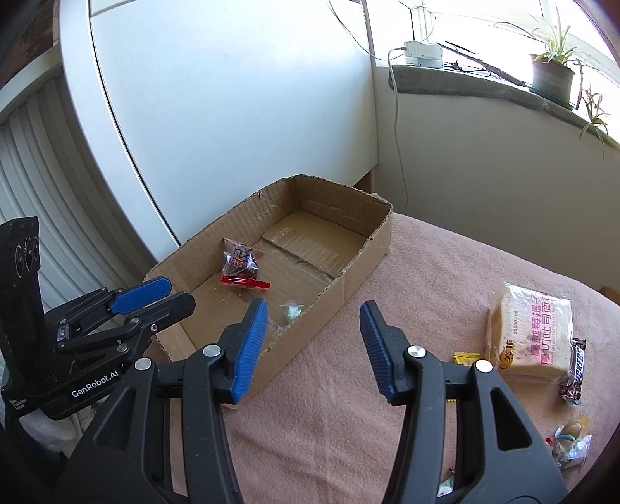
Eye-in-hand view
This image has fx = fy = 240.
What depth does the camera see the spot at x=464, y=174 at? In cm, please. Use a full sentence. Looking through the camera, the spot at x=464, y=174 is about 52.9 cm away.
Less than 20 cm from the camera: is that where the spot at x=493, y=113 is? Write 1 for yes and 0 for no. 0
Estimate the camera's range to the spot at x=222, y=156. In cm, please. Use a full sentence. The spot at x=222, y=156 lies at roughly 30.9 cm from the camera.
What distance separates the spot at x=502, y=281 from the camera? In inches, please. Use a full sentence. Seen from the camera, the spot at x=502, y=281 lies at a depth of 8.4 in.
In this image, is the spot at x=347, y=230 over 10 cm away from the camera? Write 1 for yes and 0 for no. 1
